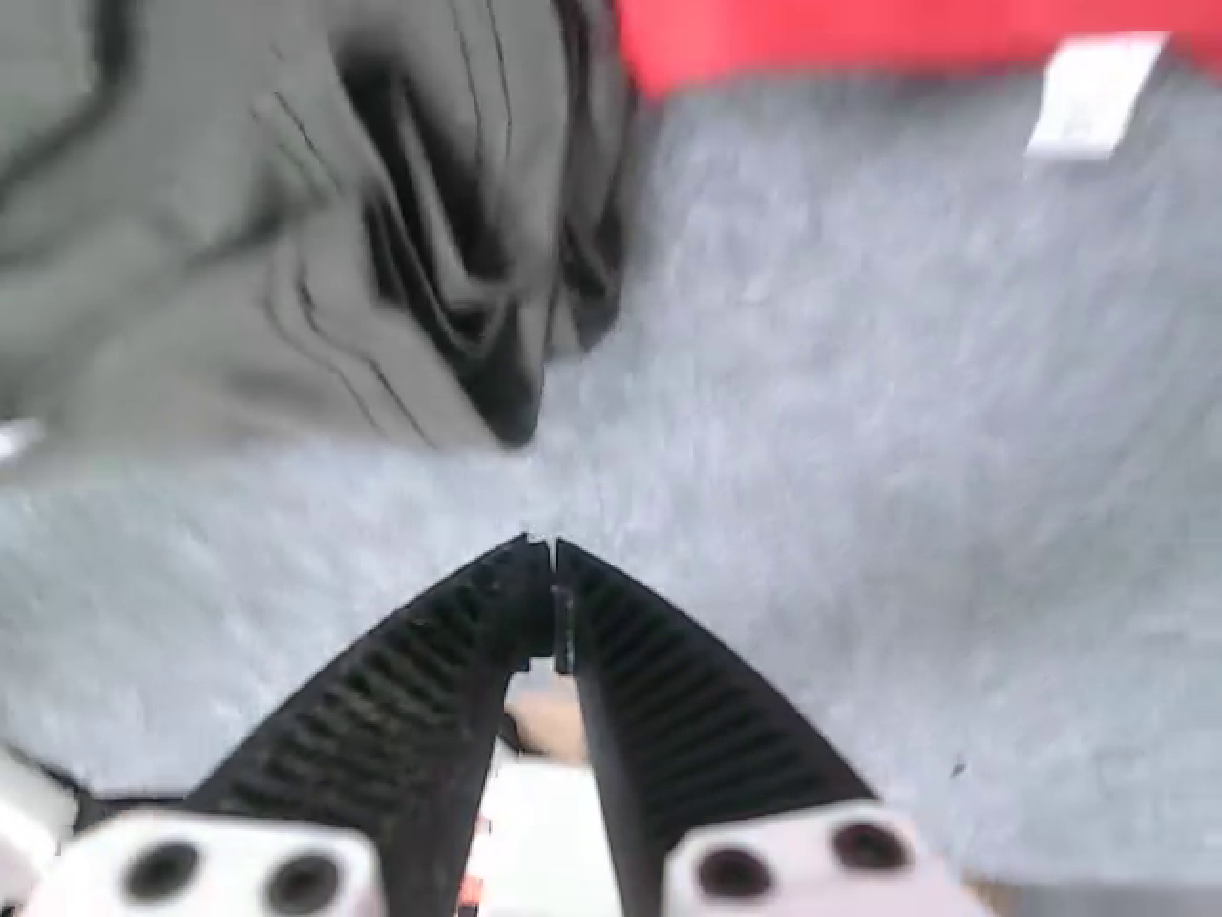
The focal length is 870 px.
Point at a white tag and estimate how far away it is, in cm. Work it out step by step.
Location: (1093, 98)
Edges: (1043, 72), (1133, 111)
Apparent span = √((1133 − 1043)² + (111 − 72)²) = 98 px
Real span ≈ 1.6 cm
Depth = focal length × real span / apparent span = 870 × 1.6 / 98 = 14.2 cm
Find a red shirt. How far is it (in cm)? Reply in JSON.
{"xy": [860, 39], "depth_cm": 12.5}
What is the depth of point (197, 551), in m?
0.234
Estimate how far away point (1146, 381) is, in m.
0.187
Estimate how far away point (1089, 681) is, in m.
0.240
